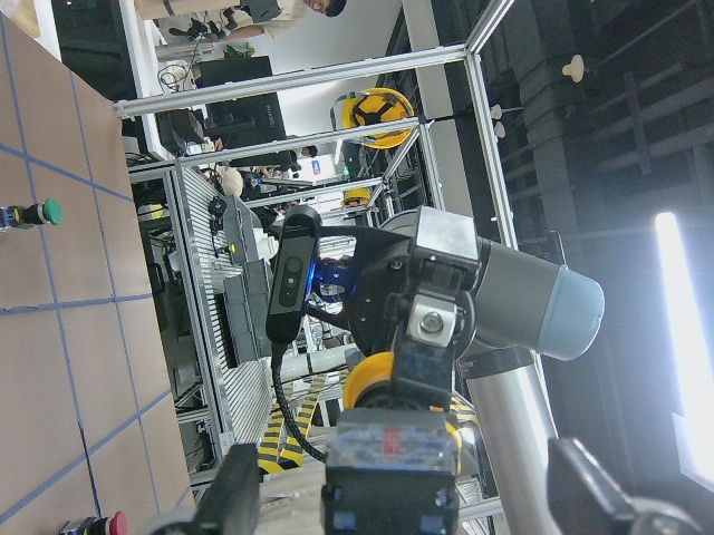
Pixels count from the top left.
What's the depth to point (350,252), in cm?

Its depth is about 35.1 cm.

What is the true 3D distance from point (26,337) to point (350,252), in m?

roughly 0.592 m

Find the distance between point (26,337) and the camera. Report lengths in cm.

71.4 cm, roughly.

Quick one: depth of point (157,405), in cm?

Its depth is about 116.4 cm.

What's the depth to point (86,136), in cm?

It's 106.6 cm away.

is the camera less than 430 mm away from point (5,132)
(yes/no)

no

